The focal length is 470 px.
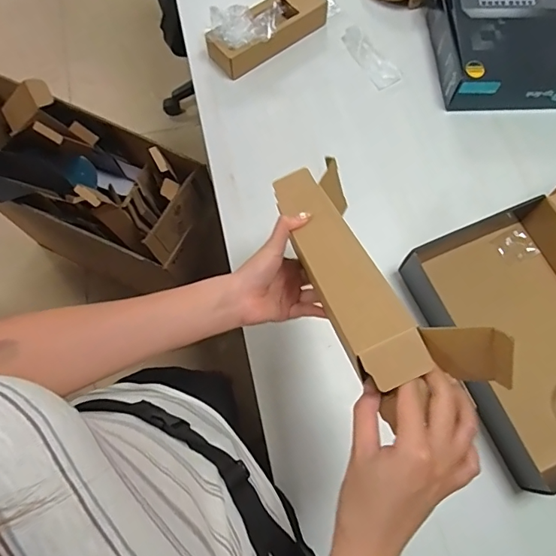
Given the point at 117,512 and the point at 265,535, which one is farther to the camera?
the point at 265,535

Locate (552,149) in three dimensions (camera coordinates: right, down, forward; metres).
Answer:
(0.495, -0.232, 0.804)

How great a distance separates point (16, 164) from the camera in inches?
41.79

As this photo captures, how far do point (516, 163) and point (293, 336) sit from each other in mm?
511

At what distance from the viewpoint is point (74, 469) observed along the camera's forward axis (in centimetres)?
21.5

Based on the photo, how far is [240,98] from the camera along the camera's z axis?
0.85 m

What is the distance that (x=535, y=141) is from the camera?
810mm

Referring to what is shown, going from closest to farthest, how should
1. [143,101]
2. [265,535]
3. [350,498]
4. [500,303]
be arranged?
[350,498] < [265,535] < [500,303] < [143,101]

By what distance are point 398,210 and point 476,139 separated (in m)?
0.19

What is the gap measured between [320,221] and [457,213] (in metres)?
0.45

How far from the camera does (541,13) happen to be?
2.530 feet

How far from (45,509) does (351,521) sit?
18.8cm

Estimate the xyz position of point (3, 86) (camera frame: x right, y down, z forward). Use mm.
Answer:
(-627, -439, 1094)

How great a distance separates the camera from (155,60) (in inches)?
69.49

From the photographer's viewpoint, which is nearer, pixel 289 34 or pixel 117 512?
pixel 117 512

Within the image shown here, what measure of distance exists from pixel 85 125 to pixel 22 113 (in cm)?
20.8

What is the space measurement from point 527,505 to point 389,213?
529mm

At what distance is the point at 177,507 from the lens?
0.951 feet

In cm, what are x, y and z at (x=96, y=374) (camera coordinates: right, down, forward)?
(-15.6, 8.3, 41.5)

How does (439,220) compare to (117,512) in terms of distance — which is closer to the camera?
(117,512)

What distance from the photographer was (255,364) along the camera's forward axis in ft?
2.21

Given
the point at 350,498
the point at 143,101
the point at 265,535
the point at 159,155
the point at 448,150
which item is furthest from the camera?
the point at 143,101

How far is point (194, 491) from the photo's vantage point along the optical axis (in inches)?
13.06
